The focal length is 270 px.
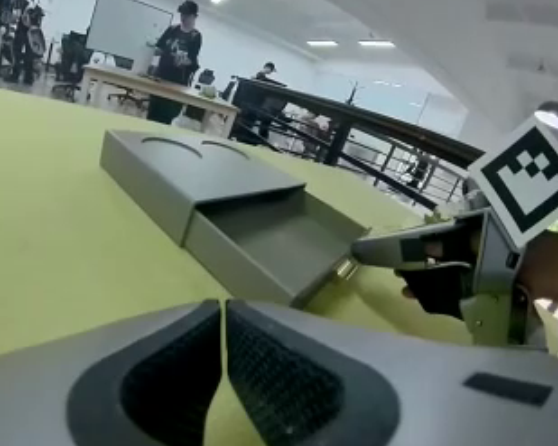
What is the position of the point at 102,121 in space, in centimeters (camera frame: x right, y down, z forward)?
(-35.1, -19.7, 44.6)

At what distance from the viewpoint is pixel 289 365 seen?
78 millimetres

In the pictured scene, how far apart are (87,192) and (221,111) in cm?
181.0

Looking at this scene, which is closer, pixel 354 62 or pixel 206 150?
pixel 206 150

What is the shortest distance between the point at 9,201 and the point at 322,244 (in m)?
0.348

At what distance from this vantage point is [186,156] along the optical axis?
1.049ft

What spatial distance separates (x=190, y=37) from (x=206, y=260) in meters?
2.524

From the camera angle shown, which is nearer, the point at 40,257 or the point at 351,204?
the point at 40,257

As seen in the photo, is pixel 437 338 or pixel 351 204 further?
pixel 351 204

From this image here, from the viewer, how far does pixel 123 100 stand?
12.729 feet

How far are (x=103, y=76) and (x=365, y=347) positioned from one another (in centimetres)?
199.2

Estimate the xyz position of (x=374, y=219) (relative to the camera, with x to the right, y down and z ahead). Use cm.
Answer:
(19.8, -0.4, 57.6)

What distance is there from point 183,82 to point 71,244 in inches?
97.48

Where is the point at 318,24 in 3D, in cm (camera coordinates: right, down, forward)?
(100.1, -403.1, 482.2)

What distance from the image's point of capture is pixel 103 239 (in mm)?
201

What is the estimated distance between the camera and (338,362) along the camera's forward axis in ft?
0.234

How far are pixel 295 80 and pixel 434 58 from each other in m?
3.081

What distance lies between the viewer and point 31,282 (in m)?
0.133

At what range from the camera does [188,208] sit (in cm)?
22.6

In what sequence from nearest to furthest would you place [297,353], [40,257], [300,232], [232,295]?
[297,353]
[40,257]
[232,295]
[300,232]

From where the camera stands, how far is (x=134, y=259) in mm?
201

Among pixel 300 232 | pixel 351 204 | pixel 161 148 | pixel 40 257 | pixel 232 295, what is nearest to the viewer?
pixel 40 257

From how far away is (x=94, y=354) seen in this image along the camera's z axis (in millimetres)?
62
